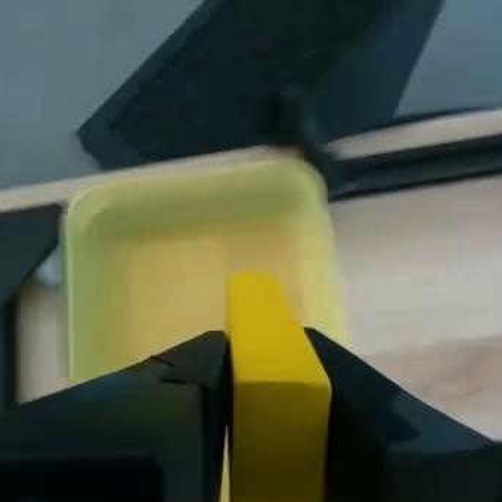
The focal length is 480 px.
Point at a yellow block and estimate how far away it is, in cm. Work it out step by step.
Location: (279, 378)
Edges: (233, 397), (329, 396)
Size in the image = √((329 - 233)² + (397 - 396)²) = 96 px
Physical size ≈ 1.4 cm
Depth = focal length · physical size / size in the image = 480 · 1.4 / 96 = 7.0 cm
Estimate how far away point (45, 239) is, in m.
0.28
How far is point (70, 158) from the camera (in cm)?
120.4
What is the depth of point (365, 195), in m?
0.30
